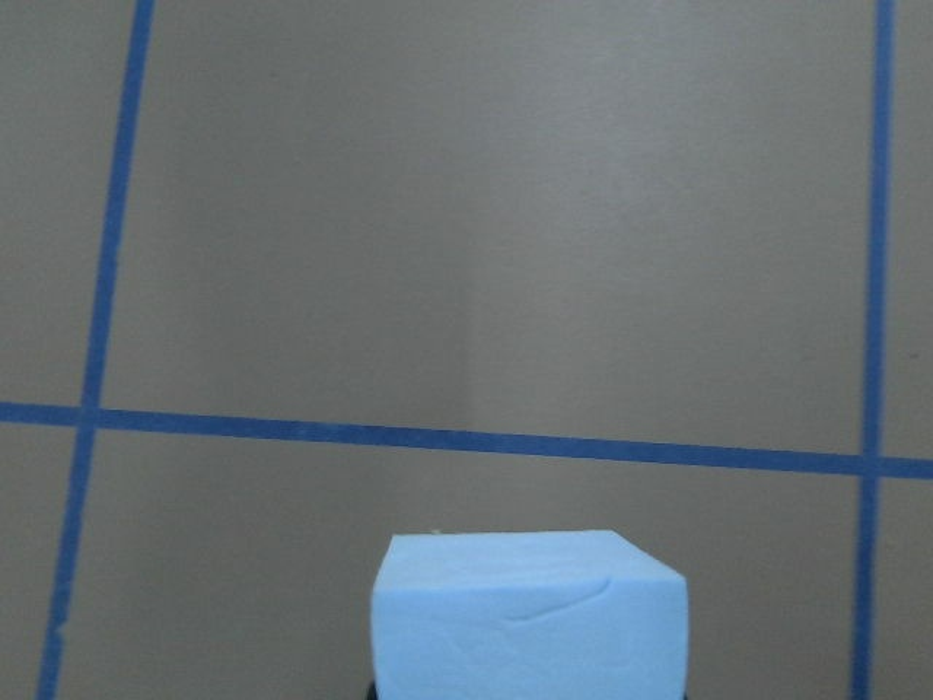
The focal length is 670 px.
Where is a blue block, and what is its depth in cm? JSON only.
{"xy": [497, 616], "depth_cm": 12.8}
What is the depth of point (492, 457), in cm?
33.2
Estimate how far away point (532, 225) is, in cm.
34.5
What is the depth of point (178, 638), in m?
0.321
